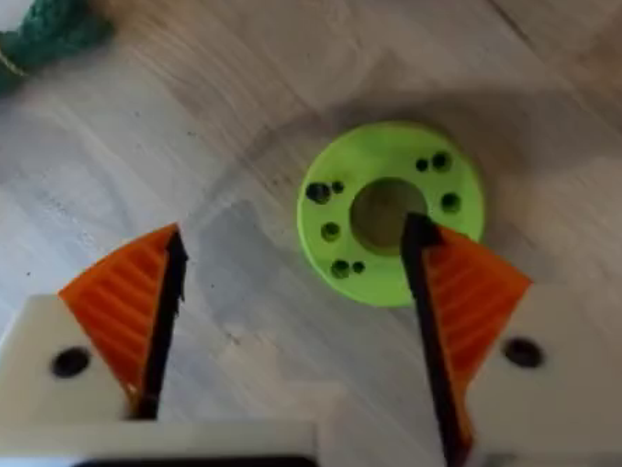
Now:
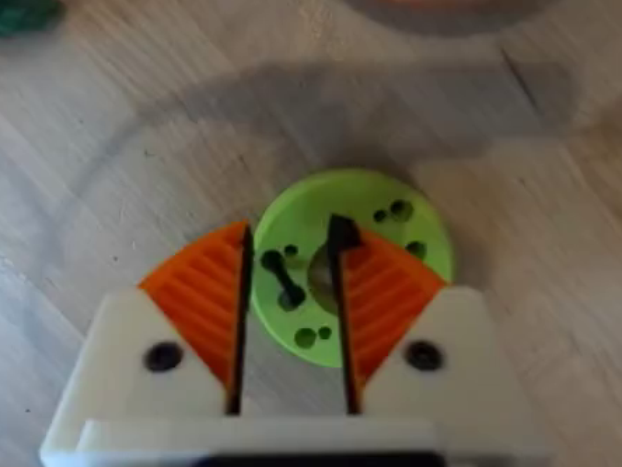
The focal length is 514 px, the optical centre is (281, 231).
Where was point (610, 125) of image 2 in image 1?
[605, 48]
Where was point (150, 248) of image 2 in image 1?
[200, 213]
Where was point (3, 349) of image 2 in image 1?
hidden
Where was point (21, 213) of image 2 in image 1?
[98, 195]
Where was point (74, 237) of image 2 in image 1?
[140, 210]
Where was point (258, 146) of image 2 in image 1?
[279, 114]
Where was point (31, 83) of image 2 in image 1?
[96, 88]
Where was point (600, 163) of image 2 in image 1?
[602, 85]
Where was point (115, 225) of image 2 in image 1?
[170, 195]
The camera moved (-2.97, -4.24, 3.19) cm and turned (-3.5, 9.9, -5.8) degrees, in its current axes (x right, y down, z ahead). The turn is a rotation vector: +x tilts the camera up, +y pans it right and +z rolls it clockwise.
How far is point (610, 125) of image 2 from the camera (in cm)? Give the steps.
In image 1: (605, 48)
Lens distortion: small
With the camera's turn undone = (605, 48) rotated by (3.5, -9.9, 5.8) degrees = (514, 57)
Shift in x = 514 - 610 = -96 px
Pixels from centre = 514 - 281 = 233 px
Depth = (focal length * move right - pixels from centre * move ahead) / shift = (514 * (-2.97) - 233 * 3.19) / (-96) = (-1526.58 - 743.27) / (-96) = -2269.85 / (-96) = 23.6 cm
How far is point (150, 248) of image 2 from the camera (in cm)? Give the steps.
In image 1: (200, 213)
Lens distortion: small
With the camera's turn undone = (200, 213) rotated by (3.5, -9.9, 5.8) degrees = (109, 167)
Shift in y = 167 - 248 = -81 px
Pixels from centre = 167 - 231 = -64 px
Depth = (focal length * move down - pixels from centre * move ahead) / shift = (514 * (-4.24) - (-64) * 3.19) / (-81) = (-2179.36 - (-204.16)) / (-81) = -1975.2 / (-81) = 24.4 cm
